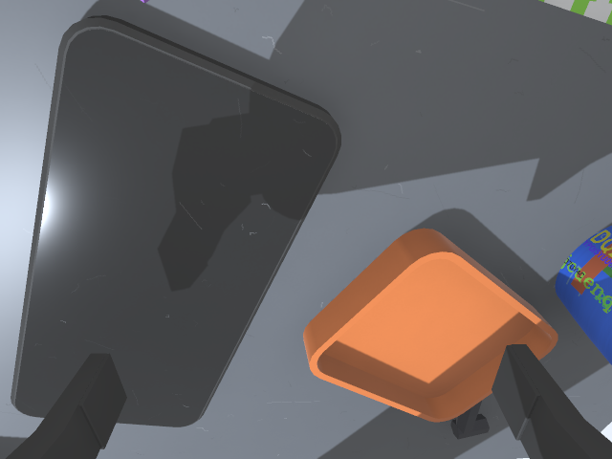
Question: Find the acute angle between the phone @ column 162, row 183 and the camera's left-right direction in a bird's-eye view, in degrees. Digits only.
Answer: 65

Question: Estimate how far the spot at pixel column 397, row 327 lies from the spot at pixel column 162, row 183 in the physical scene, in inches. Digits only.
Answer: 4.3

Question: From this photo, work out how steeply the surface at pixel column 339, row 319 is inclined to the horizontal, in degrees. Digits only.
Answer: 90

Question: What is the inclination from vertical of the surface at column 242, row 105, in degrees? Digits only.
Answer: 90

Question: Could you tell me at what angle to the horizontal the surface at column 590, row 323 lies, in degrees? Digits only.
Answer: 84

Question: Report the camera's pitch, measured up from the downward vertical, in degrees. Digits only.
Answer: 35

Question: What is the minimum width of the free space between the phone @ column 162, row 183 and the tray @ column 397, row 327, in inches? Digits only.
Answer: 1.0

